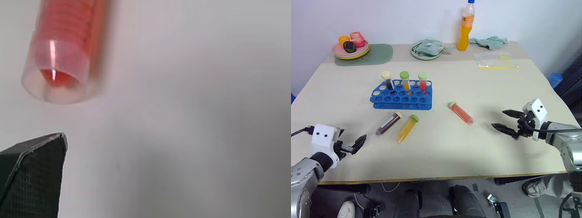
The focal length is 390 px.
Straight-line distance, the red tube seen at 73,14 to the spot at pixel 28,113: 2 in.
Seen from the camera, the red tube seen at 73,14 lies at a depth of 7 in.
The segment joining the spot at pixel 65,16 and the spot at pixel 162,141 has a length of 3 in.
